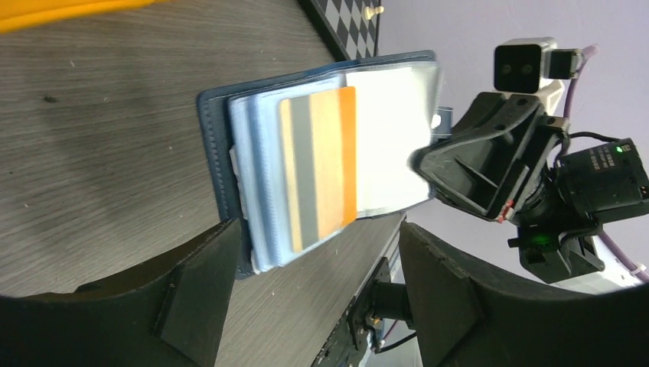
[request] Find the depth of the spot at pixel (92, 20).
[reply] The depth is 20.4 centimeters.
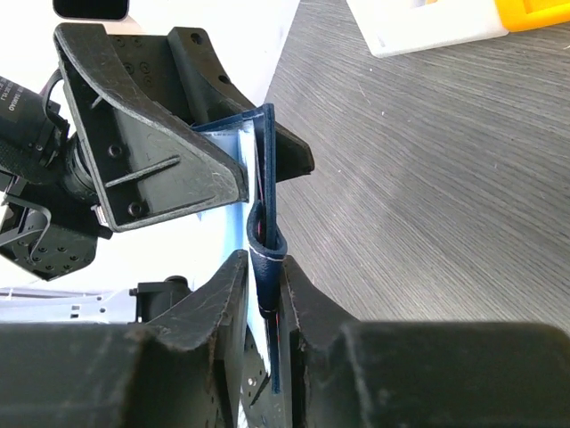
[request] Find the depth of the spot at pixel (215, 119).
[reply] The depth is 19.4 centimeters.
